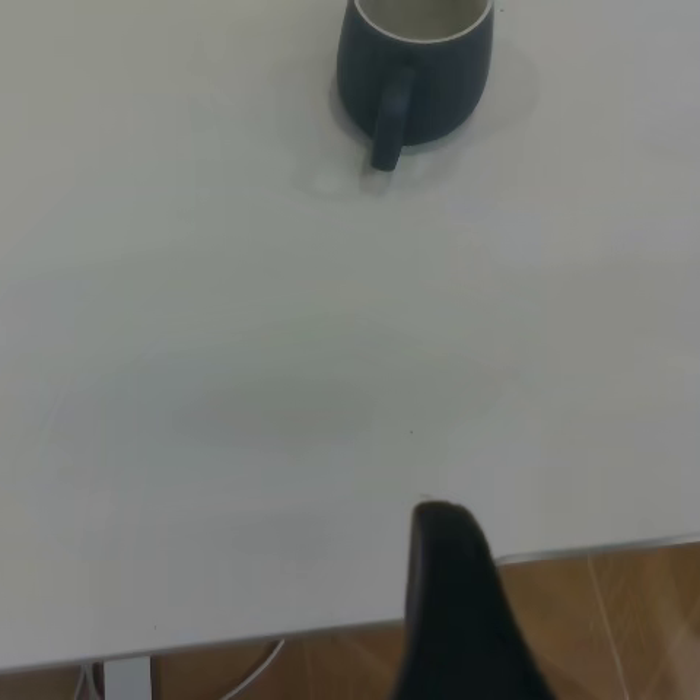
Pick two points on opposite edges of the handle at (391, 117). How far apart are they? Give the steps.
Actual size ≈ 6.0 cm
Edge pixels: (381, 170), (401, 67)
Size in the image = √((401 − 381)² + (170 − 67)²) = 105 px
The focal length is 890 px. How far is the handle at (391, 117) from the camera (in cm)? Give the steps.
Distance = focal length × actual size / size in the image = 890 × 6.0 / 105 = 50.9 cm
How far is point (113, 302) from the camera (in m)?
0.496
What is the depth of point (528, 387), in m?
0.469
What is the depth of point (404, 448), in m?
0.457
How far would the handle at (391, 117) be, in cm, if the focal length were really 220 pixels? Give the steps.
Distance = focal length × actual size / size in the image = 220 × 6.0 / 105 = 12.6 cm
